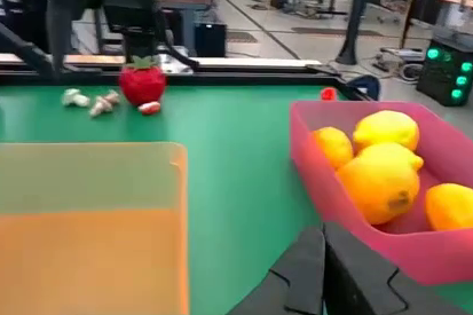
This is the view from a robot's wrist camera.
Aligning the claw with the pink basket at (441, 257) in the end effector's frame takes 11.7 cm to the right and 10.3 cm down.
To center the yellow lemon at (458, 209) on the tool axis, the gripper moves 14.7 cm to the right and 8.2 cm down.
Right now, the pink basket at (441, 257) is 21.9 cm from the gripper tips.
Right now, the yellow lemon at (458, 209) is 25.9 cm from the gripper tips.
